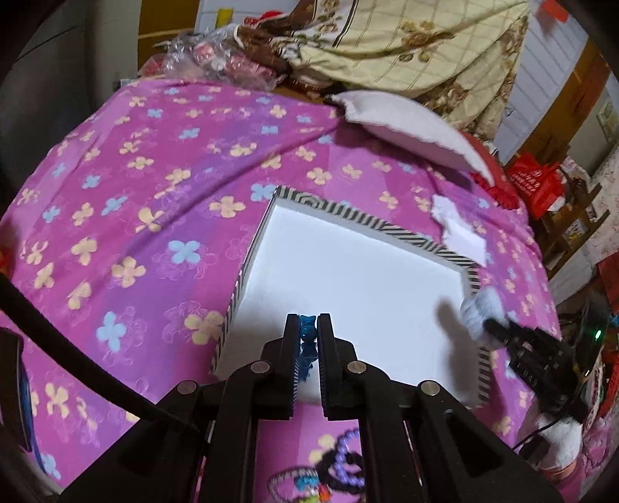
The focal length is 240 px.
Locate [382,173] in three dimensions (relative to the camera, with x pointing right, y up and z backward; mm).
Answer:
(144, 173, -437)

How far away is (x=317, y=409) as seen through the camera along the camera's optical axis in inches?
7.87

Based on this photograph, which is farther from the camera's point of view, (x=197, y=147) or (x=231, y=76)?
(x=231, y=76)

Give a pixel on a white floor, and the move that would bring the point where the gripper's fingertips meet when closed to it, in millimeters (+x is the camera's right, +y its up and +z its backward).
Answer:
(348, 279), offset (47, 12, -153)

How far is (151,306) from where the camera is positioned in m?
0.203

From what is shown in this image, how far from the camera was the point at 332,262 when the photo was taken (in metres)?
0.290

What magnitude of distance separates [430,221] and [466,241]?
0.082 meters

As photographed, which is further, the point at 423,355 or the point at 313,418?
the point at 423,355

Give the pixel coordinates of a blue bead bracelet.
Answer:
(308, 337)

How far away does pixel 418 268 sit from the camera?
327 mm

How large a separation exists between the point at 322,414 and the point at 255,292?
144 mm

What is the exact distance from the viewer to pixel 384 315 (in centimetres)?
27.3

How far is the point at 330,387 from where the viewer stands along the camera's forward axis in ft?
0.243

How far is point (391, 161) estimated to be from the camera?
1.567 ft

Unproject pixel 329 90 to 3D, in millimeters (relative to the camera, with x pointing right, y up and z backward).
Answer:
(67, 576, -657)

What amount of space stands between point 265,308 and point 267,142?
0.290 metres

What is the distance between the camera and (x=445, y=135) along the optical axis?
418mm

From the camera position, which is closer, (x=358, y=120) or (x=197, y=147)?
(x=197, y=147)

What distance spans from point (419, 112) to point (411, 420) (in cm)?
57.3
